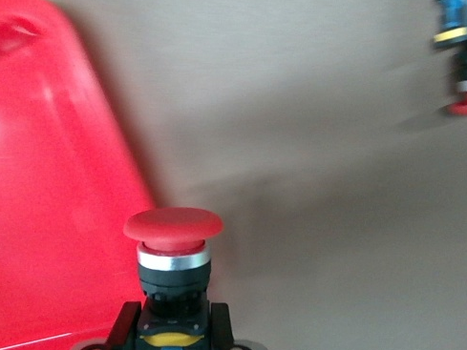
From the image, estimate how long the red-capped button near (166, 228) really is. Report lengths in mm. 36 millimetres
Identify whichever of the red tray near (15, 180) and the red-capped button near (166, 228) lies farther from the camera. The red tray
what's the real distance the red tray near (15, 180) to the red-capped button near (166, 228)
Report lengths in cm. 18.6 centimetres
